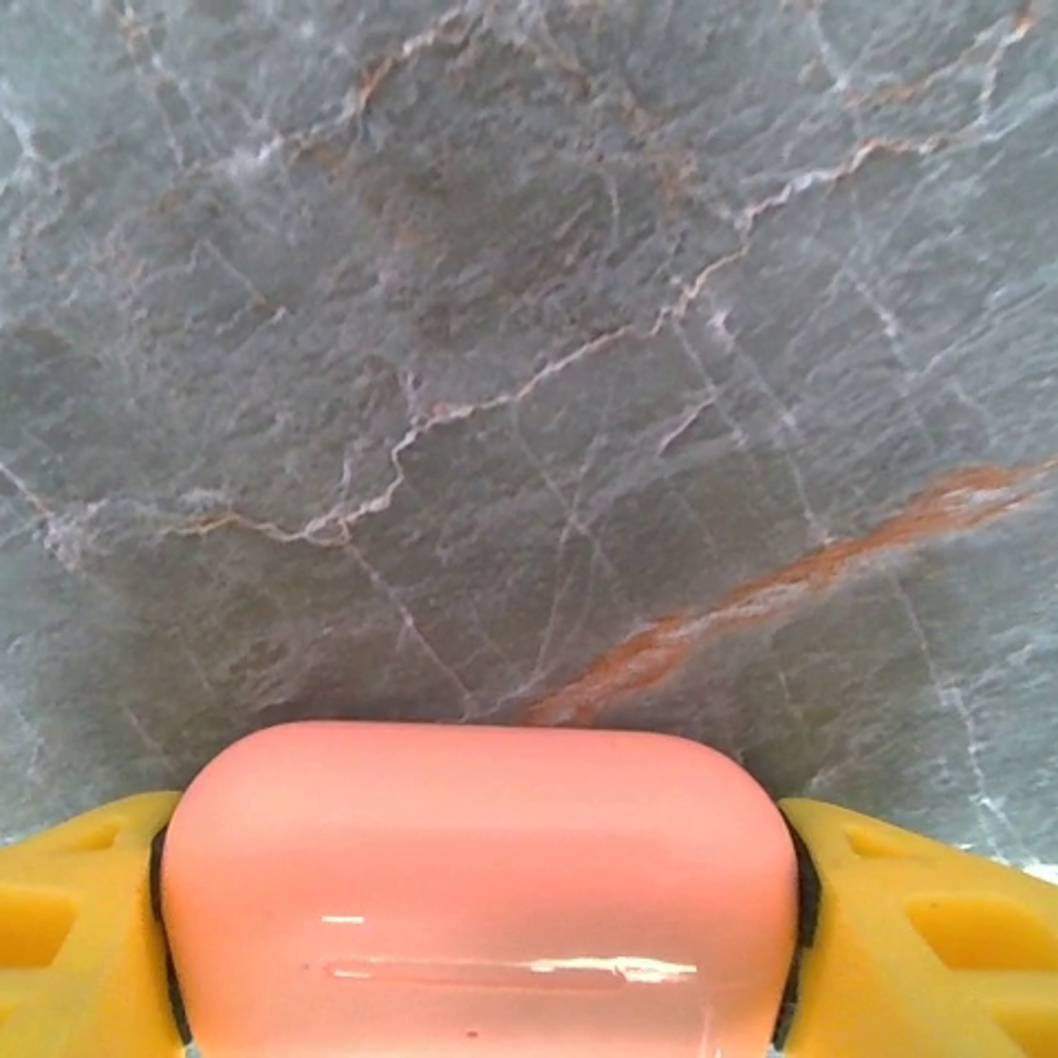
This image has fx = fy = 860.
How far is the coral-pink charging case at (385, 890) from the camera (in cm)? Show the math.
True span ≈ 5.5 cm
Edge pixels: (162, 890), (796, 890)
Span in the image = 796 - 162 = 634 px
Distance = focal length × true span / span in the image = 860 × 5.5 / 634 = 7.5 cm
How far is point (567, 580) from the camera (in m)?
0.08
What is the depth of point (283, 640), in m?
0.09
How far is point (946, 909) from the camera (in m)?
0.07
